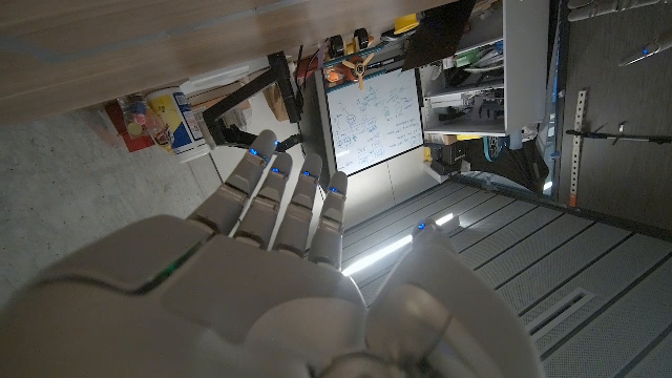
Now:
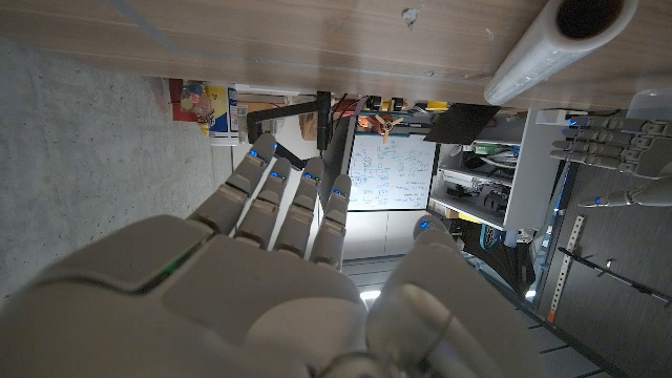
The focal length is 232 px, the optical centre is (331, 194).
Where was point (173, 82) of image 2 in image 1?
[111, 110]
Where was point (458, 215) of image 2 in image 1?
[457, 138]
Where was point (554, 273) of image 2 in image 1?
[567, 158]
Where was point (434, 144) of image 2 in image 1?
[412, 73]
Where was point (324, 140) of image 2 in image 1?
[296, 110]
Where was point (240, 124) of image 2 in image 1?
[203, 129]
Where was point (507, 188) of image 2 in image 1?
[500, 91]
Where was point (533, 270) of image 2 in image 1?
[545, 163]
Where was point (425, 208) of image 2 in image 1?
[422, 143]
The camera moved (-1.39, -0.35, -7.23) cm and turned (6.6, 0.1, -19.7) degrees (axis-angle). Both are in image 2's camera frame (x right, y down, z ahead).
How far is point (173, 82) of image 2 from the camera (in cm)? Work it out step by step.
Same point in image 1: (111, 110)
Lens distortion: small, but non-square pixels can throw off triangulation
Depth by eye ≈ 80.2 cm
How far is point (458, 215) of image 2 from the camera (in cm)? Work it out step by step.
Same point in image 1: (457, 138)
Lens distortion: small
With the camera's turn undone = (457, 138) rotated by (-6.6, -0.1, 19.7) degrees = (462, 210)
Disparity in y = 210 - 215 = -5 px, too small to triangulate
Depth by eye ≈ 250.7 cm
